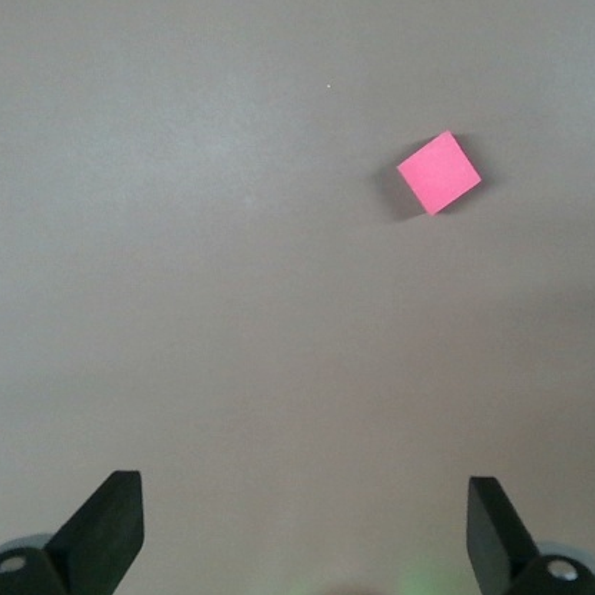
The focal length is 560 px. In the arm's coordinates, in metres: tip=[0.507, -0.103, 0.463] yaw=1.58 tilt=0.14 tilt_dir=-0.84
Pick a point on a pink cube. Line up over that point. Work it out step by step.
Pink cube: at (439, 173)
Going straight down, the gripper lands at: (375, 278)
Offset right in the image: about 0.067 m
Offset up in the image: about 0.111 m
Image right, in the arm's axes = (cos(yaw), sin(yaw)) = (cos(1.58), sin(1.58)) = (-0.009, 1.000)
Image up, in the arm's axes = (-sin(yaw), cos(yaw)) = (-1.000, -0.009)
Move = offset right * image right + offset up * image up = 0.067 * (-0.009, 1.000) + 0.111 * (-1.000, -0.009) = (-0.112, 0.066) m
New position = tip + move = (0.507, -0.103) + (-0.112, 0.066) = (0.395, -0.037) m
Length of the move = sqrt((-0.112)^2 + 0.066^2) = 0.130 m
Lined up already (within 0.02 m)? 0.130 >= 0.02, so no
